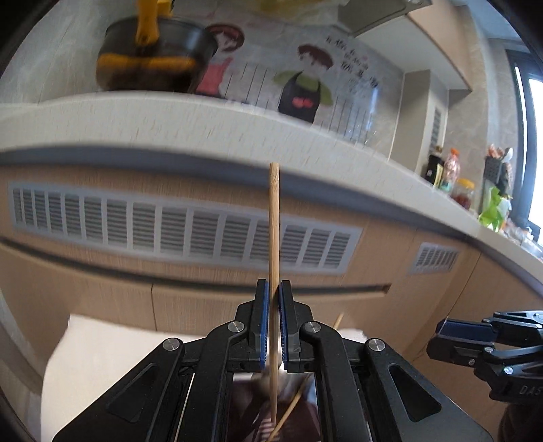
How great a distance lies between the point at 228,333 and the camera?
7.5cm

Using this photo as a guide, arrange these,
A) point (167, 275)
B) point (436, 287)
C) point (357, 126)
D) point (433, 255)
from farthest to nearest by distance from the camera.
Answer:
1. point (357, 126)
2. point (436, 287)
3. point (433, 255)
4. point (167, 275)

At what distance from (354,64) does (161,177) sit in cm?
96.9

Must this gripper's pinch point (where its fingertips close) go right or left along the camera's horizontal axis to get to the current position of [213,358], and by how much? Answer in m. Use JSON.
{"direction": "left", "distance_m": 0.020}

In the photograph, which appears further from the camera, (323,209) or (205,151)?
(323,209)

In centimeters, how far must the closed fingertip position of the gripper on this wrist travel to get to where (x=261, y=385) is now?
10.0

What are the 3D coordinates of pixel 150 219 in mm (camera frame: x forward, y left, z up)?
(208, 138, 12)

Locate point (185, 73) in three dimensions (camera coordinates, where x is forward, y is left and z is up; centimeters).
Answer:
(31.6, 18.2, 32.7)

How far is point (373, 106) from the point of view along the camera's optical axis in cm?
77.0

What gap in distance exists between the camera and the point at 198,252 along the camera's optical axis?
240 millimetres

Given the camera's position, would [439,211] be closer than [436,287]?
Yes

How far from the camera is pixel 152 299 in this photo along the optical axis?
0.250m

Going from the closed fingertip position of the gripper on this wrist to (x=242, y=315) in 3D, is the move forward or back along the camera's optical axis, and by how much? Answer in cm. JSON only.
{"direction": "back", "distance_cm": 4.1}

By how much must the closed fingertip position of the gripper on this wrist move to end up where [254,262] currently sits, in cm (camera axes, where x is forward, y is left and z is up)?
(13.4, 2.4, -0.7)

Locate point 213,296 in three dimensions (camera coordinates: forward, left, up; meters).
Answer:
(0.274, 0.082, -0.093)

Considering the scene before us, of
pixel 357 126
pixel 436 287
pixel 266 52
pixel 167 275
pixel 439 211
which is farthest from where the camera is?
pixel 357 126

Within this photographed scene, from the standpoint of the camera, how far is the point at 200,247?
238 millimetres

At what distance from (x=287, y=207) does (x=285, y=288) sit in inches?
5.88

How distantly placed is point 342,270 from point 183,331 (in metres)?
0.272

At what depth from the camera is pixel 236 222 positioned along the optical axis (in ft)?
0.782

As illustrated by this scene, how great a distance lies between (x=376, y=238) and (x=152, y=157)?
1.089 feet

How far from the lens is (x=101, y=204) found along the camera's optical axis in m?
0.182

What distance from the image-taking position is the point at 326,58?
25.14 inches

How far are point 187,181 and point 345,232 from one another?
21.9 cm

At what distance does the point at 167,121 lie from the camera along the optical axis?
0.509 ft

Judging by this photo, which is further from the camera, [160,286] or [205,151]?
[160,286]

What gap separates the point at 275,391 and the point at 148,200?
8.55 inches
